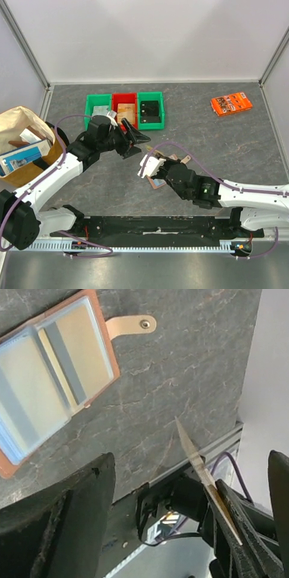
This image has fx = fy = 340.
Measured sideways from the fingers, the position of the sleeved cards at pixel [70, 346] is eleven centimetres to the left.
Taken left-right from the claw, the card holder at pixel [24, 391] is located fourteen centimetres to the left.
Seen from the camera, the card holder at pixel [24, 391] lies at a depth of twenty-eight centimetres.
